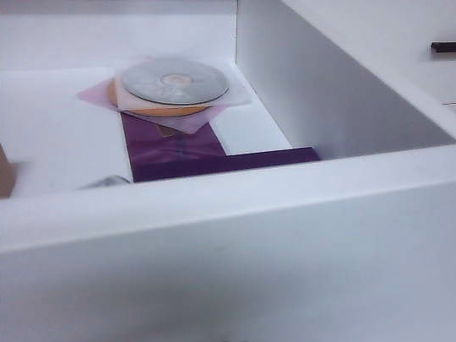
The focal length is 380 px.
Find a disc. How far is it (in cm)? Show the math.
Pixel: (176, 82)
Edge pixels: (122, 77), (227, 86)
Apparent span = sqrt((227 - 122)^2 + (86 - 77)^2) = 105 px
Actual span ≈ 12.1 cm
Depth = focal length * actual span / apparent span = 380 * 12.1 / 105 = 43.8 cm
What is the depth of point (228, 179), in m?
0.110
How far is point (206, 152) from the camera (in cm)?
35.4
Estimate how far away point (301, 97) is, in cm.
34.0
